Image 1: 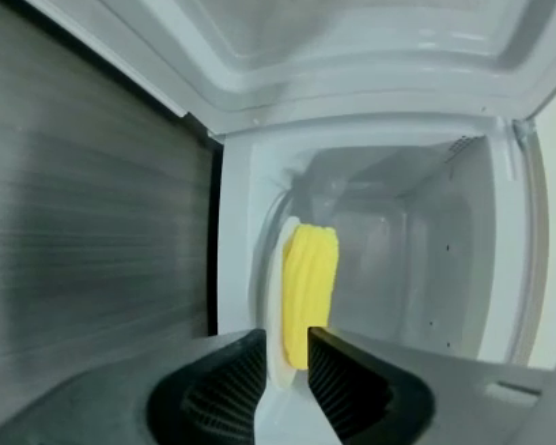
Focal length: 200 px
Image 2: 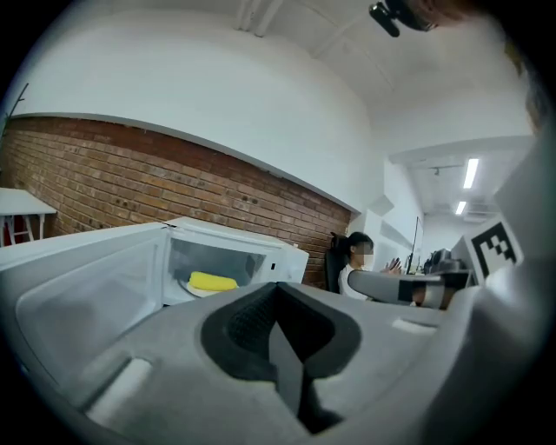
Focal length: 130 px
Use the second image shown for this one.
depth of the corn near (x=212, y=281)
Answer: 0.377 m.
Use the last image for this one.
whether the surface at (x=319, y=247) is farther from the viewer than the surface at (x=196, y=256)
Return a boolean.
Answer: True
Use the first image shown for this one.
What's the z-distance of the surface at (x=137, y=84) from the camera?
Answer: 0.098 m.
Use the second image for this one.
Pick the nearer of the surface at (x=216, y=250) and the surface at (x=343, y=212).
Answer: The surface at (x=216, y=250).
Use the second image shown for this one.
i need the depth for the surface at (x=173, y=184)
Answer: 0.638 m.
